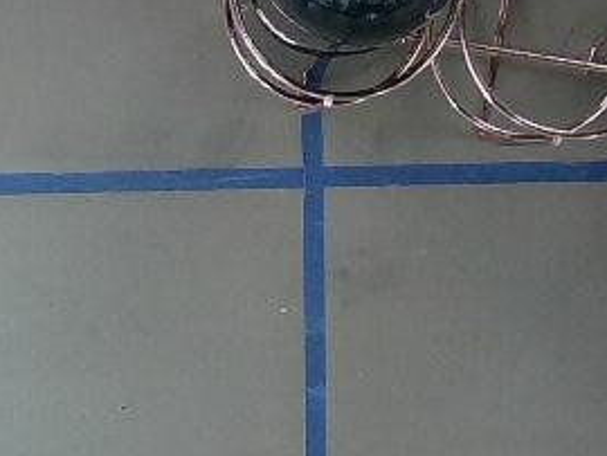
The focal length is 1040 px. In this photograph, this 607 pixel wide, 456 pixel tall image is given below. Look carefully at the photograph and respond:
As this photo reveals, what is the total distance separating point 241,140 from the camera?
492 millimetres

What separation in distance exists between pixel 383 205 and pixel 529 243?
7.2 centimetres

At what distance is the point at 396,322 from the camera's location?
19.84 inches

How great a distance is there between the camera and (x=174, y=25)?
485 mm

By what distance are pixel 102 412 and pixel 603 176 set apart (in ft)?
0.868

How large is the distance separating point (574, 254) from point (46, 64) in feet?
0.877

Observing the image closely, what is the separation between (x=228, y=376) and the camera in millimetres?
500

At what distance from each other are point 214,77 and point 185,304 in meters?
0.109

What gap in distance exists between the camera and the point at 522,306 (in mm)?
508

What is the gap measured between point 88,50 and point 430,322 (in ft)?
0.683

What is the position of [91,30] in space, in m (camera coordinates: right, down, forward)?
(-0.100, -0.093, 0.482)

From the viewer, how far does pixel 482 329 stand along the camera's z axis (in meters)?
0.507

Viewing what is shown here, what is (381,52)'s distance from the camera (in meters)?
0.485

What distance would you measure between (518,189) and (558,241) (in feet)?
0.103

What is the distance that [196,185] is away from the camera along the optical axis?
1.614 ft

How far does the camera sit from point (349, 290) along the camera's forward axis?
50.1 cm

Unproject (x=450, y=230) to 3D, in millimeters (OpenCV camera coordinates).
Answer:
(70, 1, 502)

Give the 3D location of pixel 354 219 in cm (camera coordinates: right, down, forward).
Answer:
(2.4, -0.4, 49.9)
